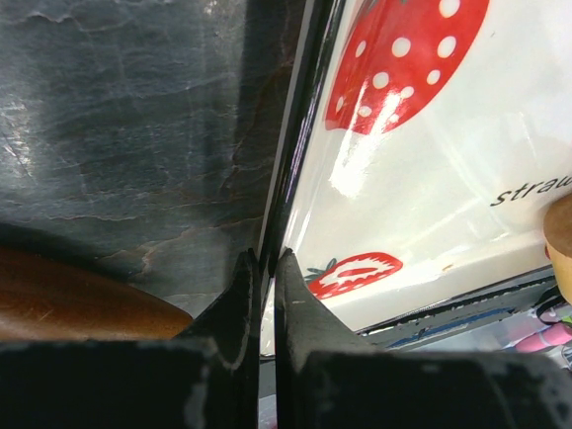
[request] For this image, determine the depth of the surface at (x=286, y=41). In meters, please. No need to be exact. Just the number.
[reply] 0.09
[request] Which is the closer of the two, the surface at (x=478, y=149) or the surface at (x=24, y=122)?
[reply] surface at (x=24, y=122)
[request] Is the surface at (x=469, y=293) nearer the camera than the surface at (x=525, y=111), or is it the reverse?
[reply] surface at (x=525, y=111)
[request] Depth of the surface at (x=257, y=29) from the viewer (meters)? No need to be exact. Just the number.
[reply] 0.09
[request] In the actual world, the surface at (x=257, y=29) is how far from the surface at (x=533, y=378) (meters)? No need to be exact. Just the number.
[reply] 0.08
[request] How far off is the surface at (x=24, y=122) from the surface at (x=286, y=41) (meters)? No need to be exact. Just the number.
[reply] 0.06
[request] The surface at (x=525, y=111) is how far from the surface at (x=469, y=293) (meters)? No need to be exact. Just the number.
[reply] 0.25
[request] Give me the range from the camera to the surface at (x=533, y=378). In meters, please. No need to be exact. Just the number.
[reply] 0.03
